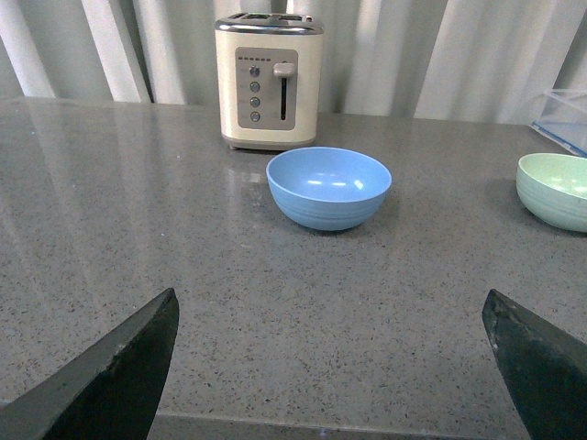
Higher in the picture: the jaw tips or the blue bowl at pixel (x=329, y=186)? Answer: The blue bowl at pixel (x=329, y=186)
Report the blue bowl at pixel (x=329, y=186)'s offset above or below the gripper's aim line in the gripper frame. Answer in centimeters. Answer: Down 12.2 cm
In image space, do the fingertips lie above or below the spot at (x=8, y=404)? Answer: Above
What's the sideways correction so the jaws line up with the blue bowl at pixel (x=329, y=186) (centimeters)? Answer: Right 3.9 cm
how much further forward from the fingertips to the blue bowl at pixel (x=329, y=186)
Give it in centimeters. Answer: 35.3 cm
